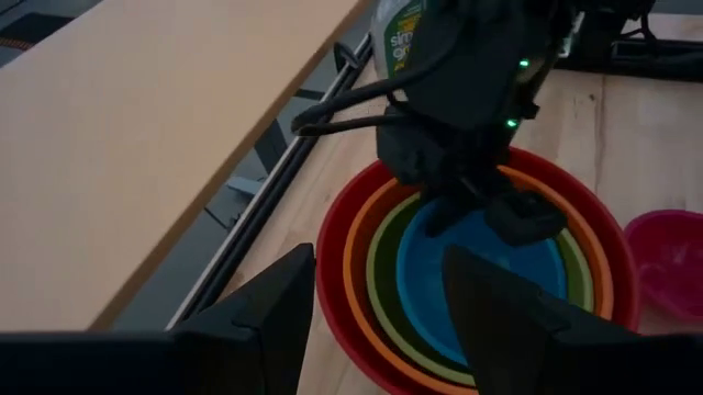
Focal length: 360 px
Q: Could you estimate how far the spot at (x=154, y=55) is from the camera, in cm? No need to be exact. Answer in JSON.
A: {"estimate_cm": 73}
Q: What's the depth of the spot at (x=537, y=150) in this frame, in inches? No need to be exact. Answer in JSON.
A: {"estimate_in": 19}
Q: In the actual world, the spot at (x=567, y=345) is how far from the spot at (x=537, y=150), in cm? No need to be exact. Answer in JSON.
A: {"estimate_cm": 49}
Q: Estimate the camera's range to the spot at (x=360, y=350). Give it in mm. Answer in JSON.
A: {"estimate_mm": 273}
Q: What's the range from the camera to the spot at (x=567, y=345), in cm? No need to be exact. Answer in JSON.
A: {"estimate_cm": 6}
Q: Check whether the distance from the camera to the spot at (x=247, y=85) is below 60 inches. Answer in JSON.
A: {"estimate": true}
